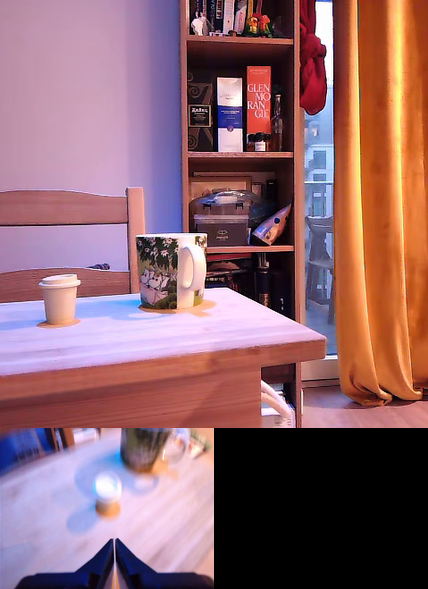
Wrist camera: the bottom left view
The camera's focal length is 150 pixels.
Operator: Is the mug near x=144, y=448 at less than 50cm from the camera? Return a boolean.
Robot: True
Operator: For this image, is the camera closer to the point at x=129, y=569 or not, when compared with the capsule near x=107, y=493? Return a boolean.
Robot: True
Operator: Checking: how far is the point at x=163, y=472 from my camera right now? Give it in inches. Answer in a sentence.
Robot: The range from the camera to the point at x=163, y=472 is 10.8in.
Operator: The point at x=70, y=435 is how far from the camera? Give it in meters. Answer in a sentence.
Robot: The point at x=70, y=435 lies at roughly 0.431m from the camera.
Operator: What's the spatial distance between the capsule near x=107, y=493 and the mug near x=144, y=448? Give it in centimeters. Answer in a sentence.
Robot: A string stretched from the capsule near x=107, y=493 to the mug near x=144, y=448 would measure 9.6cm.
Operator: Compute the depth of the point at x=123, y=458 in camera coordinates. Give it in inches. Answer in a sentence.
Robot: In this image, the depth of the point at x=123, y=458 is roughly 10.4in.
